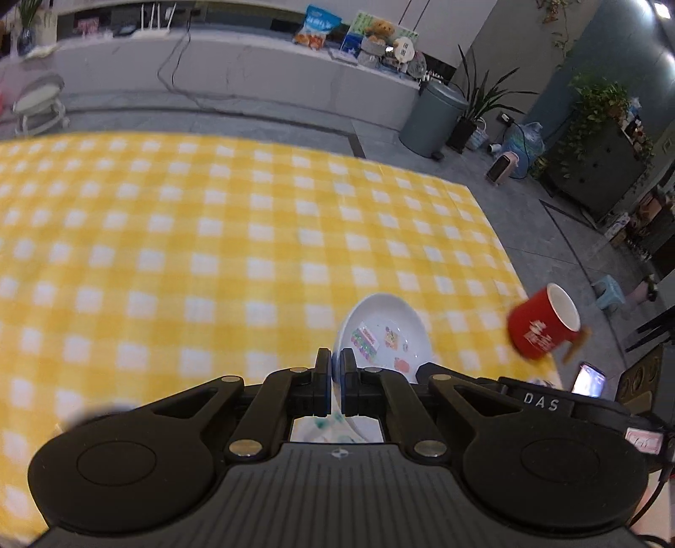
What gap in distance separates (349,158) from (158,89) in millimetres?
1383

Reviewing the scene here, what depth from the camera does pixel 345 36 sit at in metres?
1.346

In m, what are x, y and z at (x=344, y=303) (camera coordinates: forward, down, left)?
(0.351, 0.024, -0.008)

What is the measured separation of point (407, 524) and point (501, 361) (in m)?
0.411

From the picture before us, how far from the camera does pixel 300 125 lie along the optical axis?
1.358 m

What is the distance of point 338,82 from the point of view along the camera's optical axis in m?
1.390

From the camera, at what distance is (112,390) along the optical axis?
0.693ft

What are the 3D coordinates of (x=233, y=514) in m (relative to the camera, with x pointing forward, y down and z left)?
(0.041, 0.040, 0.018)

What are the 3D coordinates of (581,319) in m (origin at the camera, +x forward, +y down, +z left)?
(1.286, 0.198, -1.292)

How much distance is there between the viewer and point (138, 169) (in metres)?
0.359

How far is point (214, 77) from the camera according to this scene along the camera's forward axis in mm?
1236

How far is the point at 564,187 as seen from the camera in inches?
82.24

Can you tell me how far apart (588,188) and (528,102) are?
106.6cm

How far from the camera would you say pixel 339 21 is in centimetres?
125.4

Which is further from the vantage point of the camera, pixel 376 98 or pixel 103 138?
pixel 376 98

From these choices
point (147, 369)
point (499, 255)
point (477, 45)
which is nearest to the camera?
point (147, 369)

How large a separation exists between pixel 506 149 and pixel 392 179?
1974mm

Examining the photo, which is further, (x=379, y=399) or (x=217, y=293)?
(x=217, y=293)

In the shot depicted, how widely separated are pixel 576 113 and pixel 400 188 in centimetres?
247.1

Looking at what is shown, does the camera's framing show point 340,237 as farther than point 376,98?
No

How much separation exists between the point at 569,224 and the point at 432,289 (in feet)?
8.055

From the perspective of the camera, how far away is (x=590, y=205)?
2.276 metres

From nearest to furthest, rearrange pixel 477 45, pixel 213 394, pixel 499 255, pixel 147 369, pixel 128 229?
pixel 213 394, pixel 147 369, pixel 128 229, pixel 499 255, pixel 477 45
